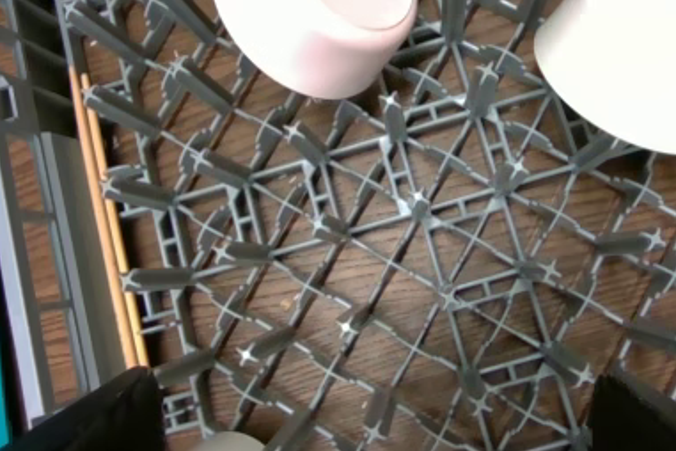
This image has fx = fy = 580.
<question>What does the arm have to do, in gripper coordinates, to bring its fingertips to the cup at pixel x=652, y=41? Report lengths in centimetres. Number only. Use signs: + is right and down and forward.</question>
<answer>[13, -2, 21]</answer>
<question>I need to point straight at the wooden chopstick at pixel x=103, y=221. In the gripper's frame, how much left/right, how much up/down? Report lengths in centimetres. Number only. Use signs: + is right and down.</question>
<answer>[-18, 10]</answer>
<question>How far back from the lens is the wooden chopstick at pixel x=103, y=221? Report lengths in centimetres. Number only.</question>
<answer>37</answer>
